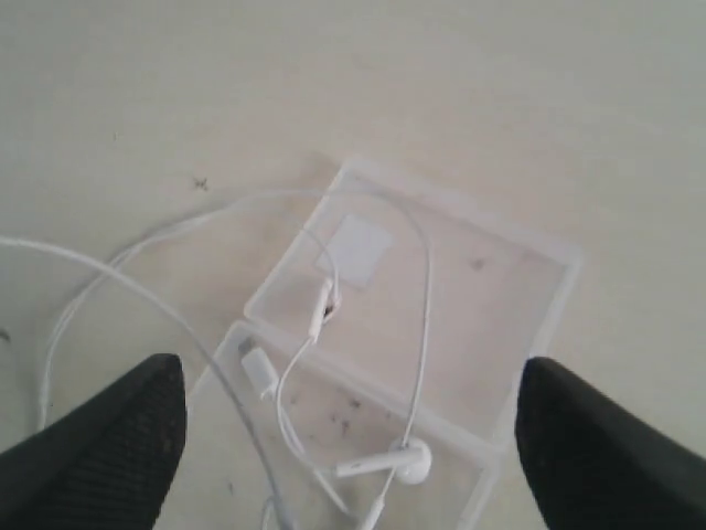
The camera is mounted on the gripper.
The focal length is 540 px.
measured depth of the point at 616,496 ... 8 cm.
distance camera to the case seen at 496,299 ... 23 cm.
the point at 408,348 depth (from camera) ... 22 cm.
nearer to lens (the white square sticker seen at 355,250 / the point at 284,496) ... The point at 284,496.
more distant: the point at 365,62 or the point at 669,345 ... The point at 365,62.
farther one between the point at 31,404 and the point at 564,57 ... The point at 564,57.
